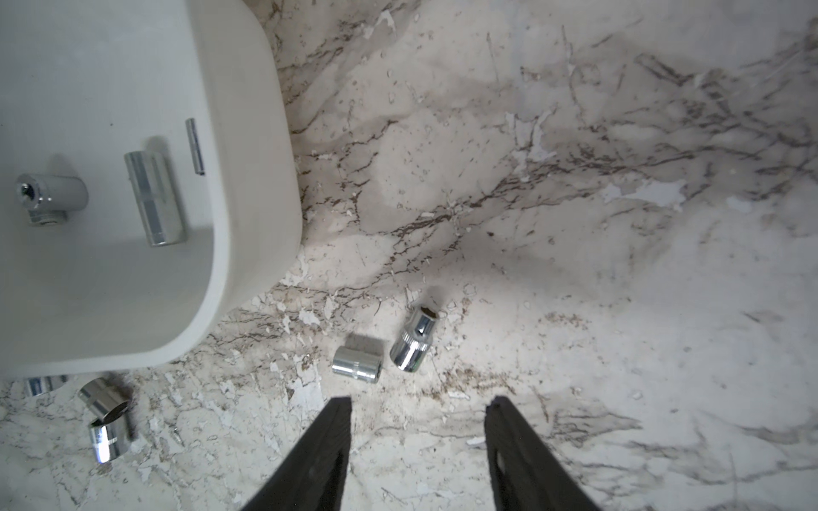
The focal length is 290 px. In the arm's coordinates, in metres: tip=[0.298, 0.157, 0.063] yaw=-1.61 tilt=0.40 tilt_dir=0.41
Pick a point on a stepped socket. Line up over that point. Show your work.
Stepped socket: pixel (413, 339)
Spot straight below the gripper: (428, 354)
Offset right in the picture ≈ -0.007 m
Offset up in the picture ≈ 0.008 m
Picture right, in the arm's axes = (cos(yaw), sin(yaw)) = (cos(-1.61), sin(-1.61)) = (-0.039, -0.999)
Picture up, in the arm's axes = (-sin(yaw), cos(yaw)) = (0.999, -0.039)
Move = offset right × picture right + offset up × picture up = -0.007 × (-0.039, -0.999) + 0.008 × (0.999, -0.039) = (0.008, 0.007) m
New position = tip + move = (0.298, 0.157) + (0.008, 0.007) = (0.306, 0.164) m
Length of the move = √(0.008² + 0.007²) = 0.011 m
Lined up before the move (within 0.02 m)? 0.011 < 0.02, so yes
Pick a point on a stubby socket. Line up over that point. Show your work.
Stubby socket: pixel (358, 363)
Spot straight below the gripper: (428, 354)
Offset right in the picture ≈ -0.038 m
Offset up in the picture ≈ -0.009 m
Picture right, in the arm's axes = (cos(yaw), sin(yaw)) = (cos(-1.61), sin(-1.61)) = (-0.039, -0.999)
Picture up, in the arm's axes = (-sin(yaw), cos(yaw)) = (0.999, -0.039)
Move = offset right × picture right + offset up × picture up = -0.038 × (-0.039, -0.999) + (-0.009) × (0.999, -0.039) = (-0.008, 0.038) m
New position = tip + move = (0.298, 0.157) + (-0.008, 0.038) = (0.290, 0.195) m
Length of the move = √((-0.008)² + 0.038²) = 0.039 m
Lined up before the move (within 0.02 m)? 0.039 ≥ 0.02, so no
